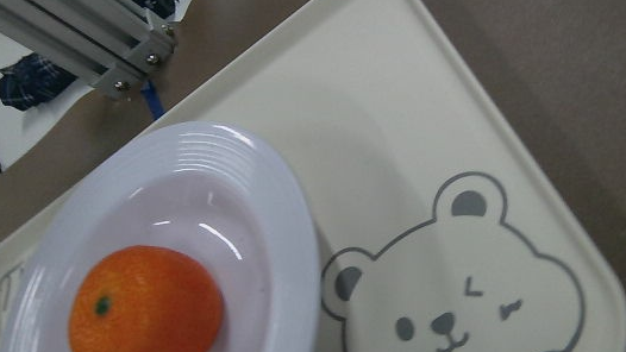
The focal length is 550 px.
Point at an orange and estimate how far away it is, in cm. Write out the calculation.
Pixel: (148, 306)
Endpoints: (76, 297), (213, 340)
Span in pixels = √((213 - 76)² + (340 - 297)²) = 144 px
Actual span ≈ 6.5 cm
Distance from the camera = focal length · actual span / span in pixels = 550 · 6.5 / 144 = 24.8 cm
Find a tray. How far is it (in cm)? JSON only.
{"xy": [476, 318], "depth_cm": 23.8}
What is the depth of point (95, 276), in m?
0.253
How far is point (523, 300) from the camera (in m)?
0.233
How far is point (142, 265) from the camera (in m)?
0.250
